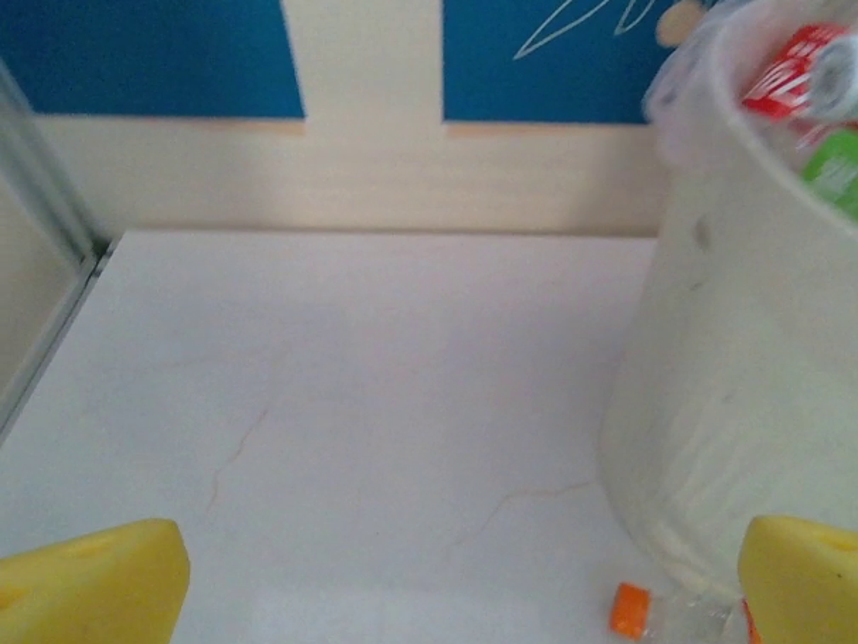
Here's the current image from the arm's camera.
Query: Which direction in the picture, right or left, would the red label located at (779, 95) travel if it were pushed directly away from the gripper?
Result: Right
Query: Between saying the red label located at (779, 95) is on the photo's right and saying it is on the photo's left, which is the mistake, the second or the first?
Result: The second
